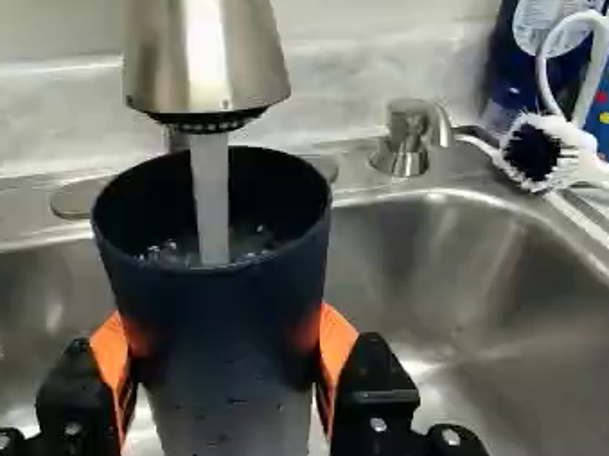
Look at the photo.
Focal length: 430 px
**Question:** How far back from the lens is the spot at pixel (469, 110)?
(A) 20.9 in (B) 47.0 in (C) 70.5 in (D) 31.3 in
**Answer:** A

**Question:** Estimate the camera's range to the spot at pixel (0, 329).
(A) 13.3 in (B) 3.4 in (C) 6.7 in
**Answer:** A

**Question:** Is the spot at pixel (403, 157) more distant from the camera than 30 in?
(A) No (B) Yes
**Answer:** A

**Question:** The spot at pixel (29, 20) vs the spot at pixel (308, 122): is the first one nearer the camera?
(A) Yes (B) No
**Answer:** A

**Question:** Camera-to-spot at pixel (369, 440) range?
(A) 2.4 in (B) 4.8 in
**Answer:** B

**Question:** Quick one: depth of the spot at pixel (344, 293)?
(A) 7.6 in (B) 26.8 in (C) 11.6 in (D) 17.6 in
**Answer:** D

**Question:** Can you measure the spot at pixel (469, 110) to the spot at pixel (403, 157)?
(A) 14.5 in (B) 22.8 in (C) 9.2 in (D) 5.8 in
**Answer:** D

